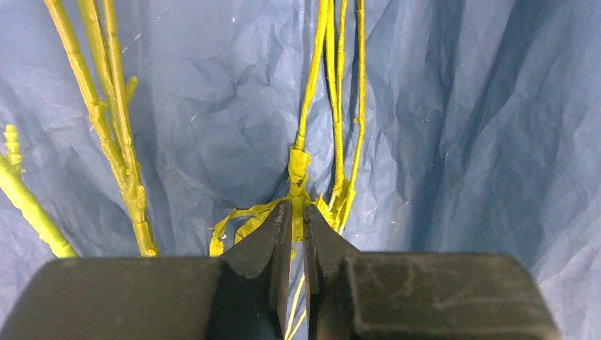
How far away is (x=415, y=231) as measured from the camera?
0.607 ft

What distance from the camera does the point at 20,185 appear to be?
0.343 ft

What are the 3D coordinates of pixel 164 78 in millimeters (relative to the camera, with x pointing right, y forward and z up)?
(-50, 111, 34)

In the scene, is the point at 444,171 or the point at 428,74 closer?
the point at 428,74

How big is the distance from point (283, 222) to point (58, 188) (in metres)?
0.084

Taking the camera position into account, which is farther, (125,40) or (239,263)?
(125,40)

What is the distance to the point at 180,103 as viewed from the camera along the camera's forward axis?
11.6cm

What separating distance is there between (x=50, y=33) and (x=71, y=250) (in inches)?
3.08

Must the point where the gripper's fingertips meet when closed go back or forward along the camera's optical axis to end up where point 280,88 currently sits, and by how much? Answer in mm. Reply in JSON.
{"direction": "back", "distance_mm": 22}

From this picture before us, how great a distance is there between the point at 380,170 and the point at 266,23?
0.090m

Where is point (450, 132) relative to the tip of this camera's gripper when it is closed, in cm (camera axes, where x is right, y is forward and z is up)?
(8.6, 2.0, 4.0)

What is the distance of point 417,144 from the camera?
166mm

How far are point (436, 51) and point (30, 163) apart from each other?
7.01 inches

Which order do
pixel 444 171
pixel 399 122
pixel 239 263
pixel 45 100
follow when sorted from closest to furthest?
1. pixel 239 263
2. pixel 45 100
3. pixel 399 122
4. pixel 444 171

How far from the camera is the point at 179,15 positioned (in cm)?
10.7

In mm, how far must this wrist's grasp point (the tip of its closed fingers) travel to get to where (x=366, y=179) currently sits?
41

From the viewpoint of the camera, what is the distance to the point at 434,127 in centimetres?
16.6

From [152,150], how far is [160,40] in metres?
0.041

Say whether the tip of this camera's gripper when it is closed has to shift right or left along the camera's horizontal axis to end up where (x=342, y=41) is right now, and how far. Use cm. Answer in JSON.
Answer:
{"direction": "right", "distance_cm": 2.0}

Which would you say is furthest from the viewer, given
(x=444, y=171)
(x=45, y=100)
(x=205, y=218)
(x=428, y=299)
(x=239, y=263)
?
(x=444, y=171)

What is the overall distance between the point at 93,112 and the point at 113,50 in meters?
0.022

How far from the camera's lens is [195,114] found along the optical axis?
0.119m

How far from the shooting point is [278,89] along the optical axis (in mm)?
128

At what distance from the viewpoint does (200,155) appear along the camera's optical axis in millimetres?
126

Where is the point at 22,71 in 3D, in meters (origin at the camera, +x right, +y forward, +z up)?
(-0.089, 0.097, 0.032)

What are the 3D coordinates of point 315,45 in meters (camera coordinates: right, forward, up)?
(0.006, 0.126, 0.052)

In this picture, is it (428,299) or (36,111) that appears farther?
(36,111)
